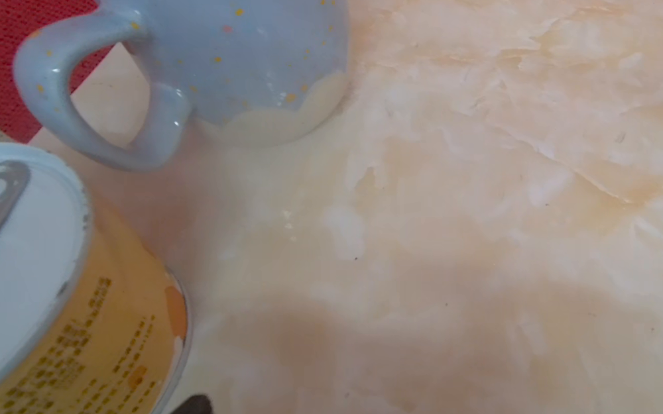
(1) What is the distance between the camera and pixel (445, 283)? (Unit: inches)
Solution: 6.5 inches
(2) Estimate the distance from the camera to pixel (197, 369). (Unit: inches)
Solution: 6.7 inches
(3) Compute the depth of pixel (516, 408) in camera coordinates. (Unit: inches)
Solution: 5.5 inches
(4) Find the distance between pixel (241, 385) and the camera. (Unit: inches)
Solution: 6.4 inches
(5) Along the viewing direction, how far away is pixel (176, 77)? (Unit: inches)
Solution: 6.7 inches
(6) which one is more distant pixel (298, 269) or pixel (404, 53)
Solution: Pixel (404, 53)
